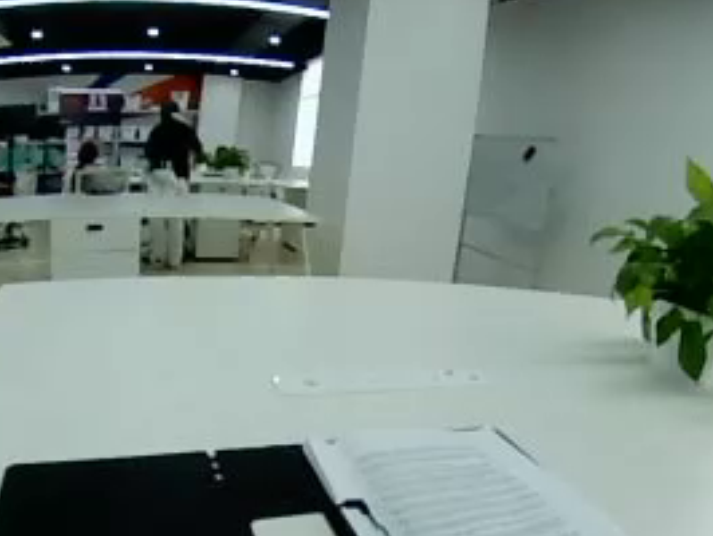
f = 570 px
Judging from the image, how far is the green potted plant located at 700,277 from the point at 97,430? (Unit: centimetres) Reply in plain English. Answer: A string stretched from the green potted plant located at 700,277 to the point at 97,430 would measure 92.3 cm.
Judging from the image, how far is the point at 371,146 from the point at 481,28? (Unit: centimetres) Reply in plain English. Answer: A string stretched from the point at 371,146 to the point at 481,28 would measure 102.8 cm.
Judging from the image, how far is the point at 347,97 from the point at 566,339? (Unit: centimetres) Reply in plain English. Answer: A string stretched from the point at 347,97 to the point at 566,339 would measure 236.1 cm.
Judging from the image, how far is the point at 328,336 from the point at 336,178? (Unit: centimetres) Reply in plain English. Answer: A string stretched from the point at 328,336 to the point at 336,178 would measure 239.1 cm.
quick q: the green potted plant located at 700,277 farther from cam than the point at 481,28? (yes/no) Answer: no
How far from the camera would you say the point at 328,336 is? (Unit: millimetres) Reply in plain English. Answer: In camera coordinates, the point at 328,336 has a depth of 842 mm.
